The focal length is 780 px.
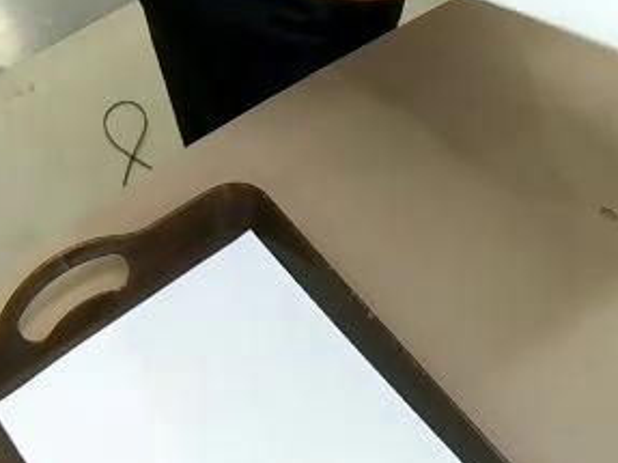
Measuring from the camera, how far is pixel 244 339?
49.6 cm

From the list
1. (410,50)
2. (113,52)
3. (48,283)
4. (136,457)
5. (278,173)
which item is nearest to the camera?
(136,457)

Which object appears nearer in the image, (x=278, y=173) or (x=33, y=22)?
(x=278, y=173)

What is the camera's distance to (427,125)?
598mm

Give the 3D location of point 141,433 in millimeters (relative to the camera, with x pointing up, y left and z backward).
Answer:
(-121, 106, -461)

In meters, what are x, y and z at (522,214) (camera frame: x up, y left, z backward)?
(0.014, -0.157, -0.561)

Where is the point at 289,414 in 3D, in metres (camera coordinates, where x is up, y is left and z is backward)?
(-0.112, 0.014, -0.471)

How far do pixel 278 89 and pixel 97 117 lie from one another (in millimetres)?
991

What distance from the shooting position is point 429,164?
0.58 m

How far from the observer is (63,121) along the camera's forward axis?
169.9 centimetres

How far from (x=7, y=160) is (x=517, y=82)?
51.99 inches

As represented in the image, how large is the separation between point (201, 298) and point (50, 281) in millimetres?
101

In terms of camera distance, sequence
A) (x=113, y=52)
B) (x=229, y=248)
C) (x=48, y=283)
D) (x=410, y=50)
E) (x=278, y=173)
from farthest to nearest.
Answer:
(x=113, y=52)
(x=410, y=50)
(x=278, y=173)
(x=229, y=248)
(x=48, y=283)

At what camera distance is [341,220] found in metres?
0.55

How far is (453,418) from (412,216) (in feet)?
0.52

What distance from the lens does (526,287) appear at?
529 millimetres

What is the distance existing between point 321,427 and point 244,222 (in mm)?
151

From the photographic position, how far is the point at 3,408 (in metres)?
0.47

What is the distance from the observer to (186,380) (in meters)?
0.48

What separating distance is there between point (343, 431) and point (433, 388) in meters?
0.06

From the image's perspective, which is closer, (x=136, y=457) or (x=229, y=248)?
(x=136, y=457)

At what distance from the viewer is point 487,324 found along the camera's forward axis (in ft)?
1.69

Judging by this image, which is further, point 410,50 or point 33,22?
point 33,22
